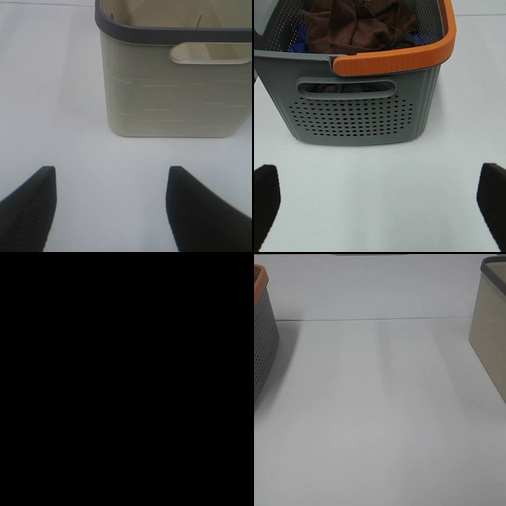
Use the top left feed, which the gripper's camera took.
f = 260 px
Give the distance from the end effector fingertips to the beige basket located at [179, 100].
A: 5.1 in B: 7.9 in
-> B
